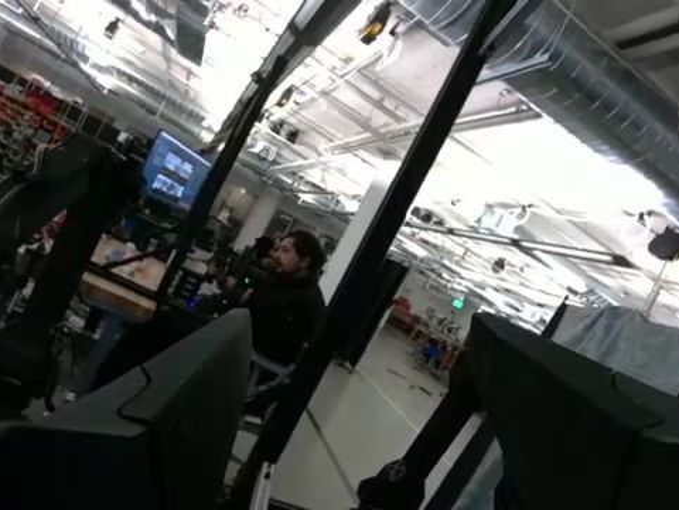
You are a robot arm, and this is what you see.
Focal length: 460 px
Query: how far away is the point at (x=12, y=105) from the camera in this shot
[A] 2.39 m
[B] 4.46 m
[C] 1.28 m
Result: [B]
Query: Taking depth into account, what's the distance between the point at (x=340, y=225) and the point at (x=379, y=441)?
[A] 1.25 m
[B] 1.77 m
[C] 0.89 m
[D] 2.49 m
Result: [D]
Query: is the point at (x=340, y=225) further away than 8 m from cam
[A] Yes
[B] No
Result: [B]
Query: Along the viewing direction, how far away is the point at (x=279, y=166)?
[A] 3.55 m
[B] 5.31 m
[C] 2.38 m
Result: [B]
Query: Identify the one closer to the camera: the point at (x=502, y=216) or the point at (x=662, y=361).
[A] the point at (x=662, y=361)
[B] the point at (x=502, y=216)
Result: [A]
